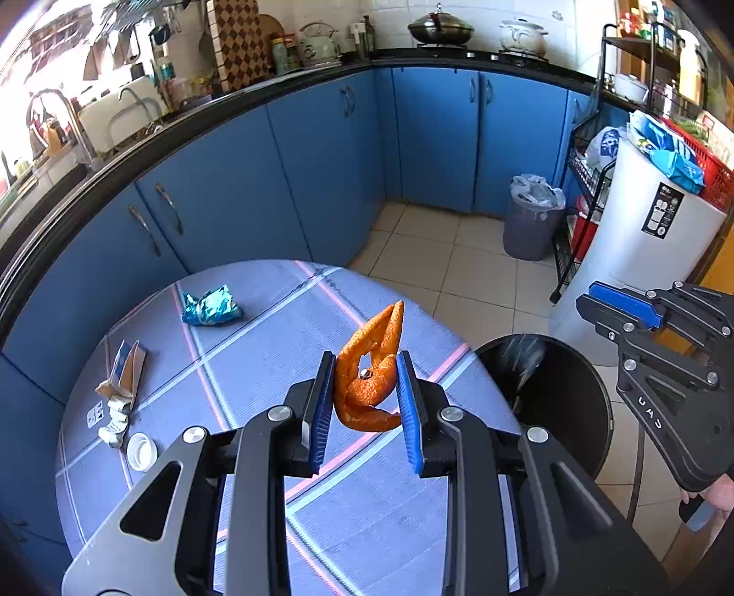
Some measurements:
Please report the distance between the lens and the spot at (499, 396). Answer: 8.0 in
Please report the distance between the lens and the spot at (268, 212). Answer: 26.7 in
Please report the distance between the lens and the spot at (549, 288). Answer: 39.4 in
Please report the distance between the lens and the spot at (247, 377). Answer: 9.5 in
Please report the distance between the lens and the spot at (359, 462). Answer: 7.3 in
Please report the distance between the lens and the spot at (432, 95). Answer: 37.5 in
